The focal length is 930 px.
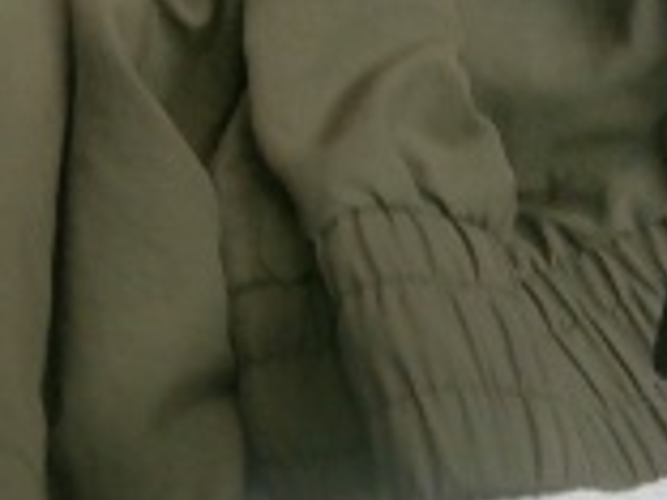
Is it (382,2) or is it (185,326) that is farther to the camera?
(382,2)

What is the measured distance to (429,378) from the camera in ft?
0.533

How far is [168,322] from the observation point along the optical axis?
0.562ft

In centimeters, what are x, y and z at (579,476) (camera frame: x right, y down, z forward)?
(4.0, 3.8, 17.6)

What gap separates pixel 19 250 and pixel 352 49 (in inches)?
3.07

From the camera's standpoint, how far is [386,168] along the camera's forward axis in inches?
6.92

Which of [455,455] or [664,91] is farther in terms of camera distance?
[664,91]

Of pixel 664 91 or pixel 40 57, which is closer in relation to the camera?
pixel 40 57

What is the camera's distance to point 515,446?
0.548ft

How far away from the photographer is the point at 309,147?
0.576 ft

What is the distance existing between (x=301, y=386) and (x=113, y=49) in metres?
0.072

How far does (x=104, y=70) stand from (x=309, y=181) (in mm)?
43

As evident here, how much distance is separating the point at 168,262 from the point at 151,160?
0.063ft

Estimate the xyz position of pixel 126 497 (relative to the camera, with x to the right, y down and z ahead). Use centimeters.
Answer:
(-3.8, 4.5, 16.9)

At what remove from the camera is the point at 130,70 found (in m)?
0.169

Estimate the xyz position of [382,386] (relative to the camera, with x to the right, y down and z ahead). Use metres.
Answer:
(0.007, 0.022, 0.161)

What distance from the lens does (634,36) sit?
0.217 meters

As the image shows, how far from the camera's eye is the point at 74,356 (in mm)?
168

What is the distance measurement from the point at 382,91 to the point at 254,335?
5.3 cm

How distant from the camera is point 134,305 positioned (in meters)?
0.169

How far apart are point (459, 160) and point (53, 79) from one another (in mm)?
80
